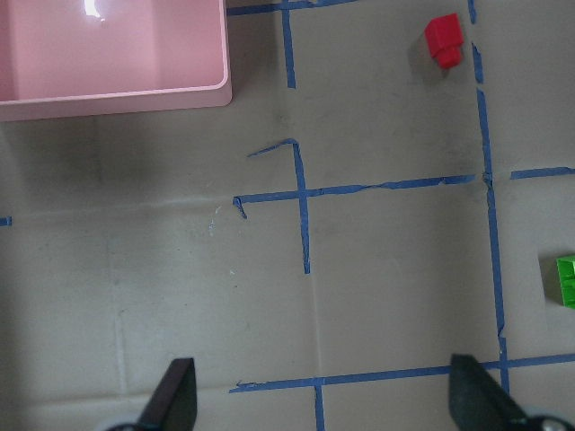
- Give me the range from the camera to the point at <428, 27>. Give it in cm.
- 51.5cm
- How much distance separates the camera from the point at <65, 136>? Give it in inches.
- 20.9in
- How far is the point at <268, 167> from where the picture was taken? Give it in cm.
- 53.1cm
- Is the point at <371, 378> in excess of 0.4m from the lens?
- Yes
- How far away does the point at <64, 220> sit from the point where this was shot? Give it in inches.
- 20.9in
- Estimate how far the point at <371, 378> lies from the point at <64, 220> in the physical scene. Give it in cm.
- 44.0cm
